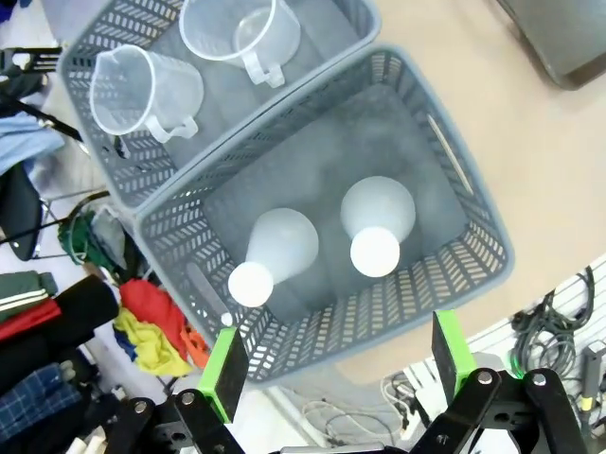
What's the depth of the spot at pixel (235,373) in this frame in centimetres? approximately 12.7 cm
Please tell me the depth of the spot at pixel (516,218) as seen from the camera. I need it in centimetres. approximately 36.1 cm
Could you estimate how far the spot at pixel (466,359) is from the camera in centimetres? approximately 10.0 cm
